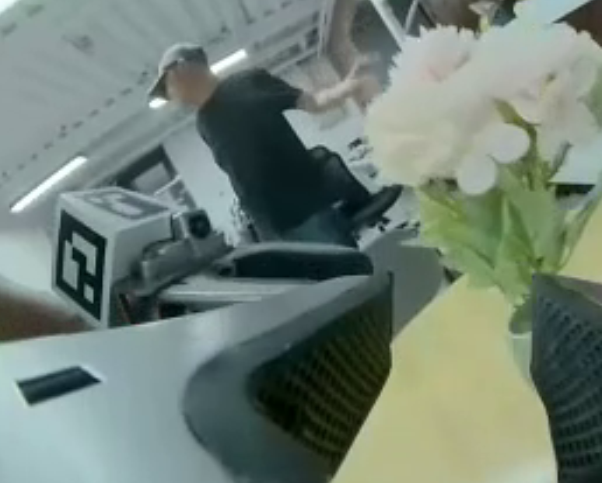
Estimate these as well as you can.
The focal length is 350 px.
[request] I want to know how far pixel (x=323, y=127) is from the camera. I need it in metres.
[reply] 5.06
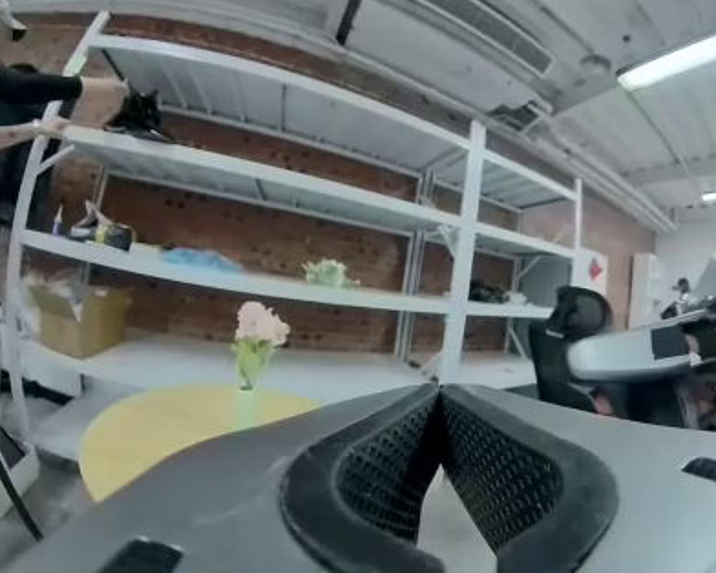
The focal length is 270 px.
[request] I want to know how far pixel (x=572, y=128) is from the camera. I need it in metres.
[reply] 1.90
